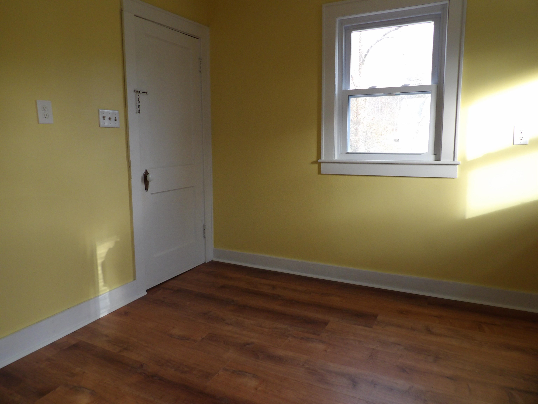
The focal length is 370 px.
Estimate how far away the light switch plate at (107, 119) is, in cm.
245.4
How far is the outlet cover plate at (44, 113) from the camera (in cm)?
206.7
